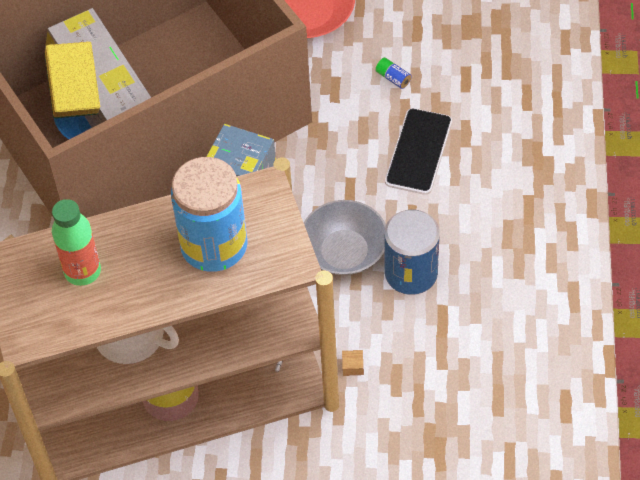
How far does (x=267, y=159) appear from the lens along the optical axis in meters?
2.29

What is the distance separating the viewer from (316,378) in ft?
7.58

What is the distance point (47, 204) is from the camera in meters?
2.46

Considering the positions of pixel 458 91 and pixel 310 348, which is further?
pixel 458 91

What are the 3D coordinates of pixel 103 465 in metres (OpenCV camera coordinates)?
(-0.283, 0.294, 2.250)

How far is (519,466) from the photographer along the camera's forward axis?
223.9cm

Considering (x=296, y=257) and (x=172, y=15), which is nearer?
(x=296, y=257)

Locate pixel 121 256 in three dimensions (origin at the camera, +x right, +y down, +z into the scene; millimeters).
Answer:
(-236, 20, 2050)

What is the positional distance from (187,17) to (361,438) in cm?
76.9

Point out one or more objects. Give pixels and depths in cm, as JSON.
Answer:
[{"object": "can", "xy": [411, 251], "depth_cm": 229.4}, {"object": "bowl", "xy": [346, 236], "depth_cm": 243.6}]

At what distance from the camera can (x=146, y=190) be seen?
8.002 ft

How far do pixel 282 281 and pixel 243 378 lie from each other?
325 mm

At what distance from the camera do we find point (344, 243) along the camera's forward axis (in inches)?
95.66

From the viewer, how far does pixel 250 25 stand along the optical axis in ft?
8.34

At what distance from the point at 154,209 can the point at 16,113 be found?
33.2cm

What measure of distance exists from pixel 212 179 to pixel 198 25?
76.1 cm

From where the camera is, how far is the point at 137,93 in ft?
8.02

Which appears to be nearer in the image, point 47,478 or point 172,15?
point 47,478
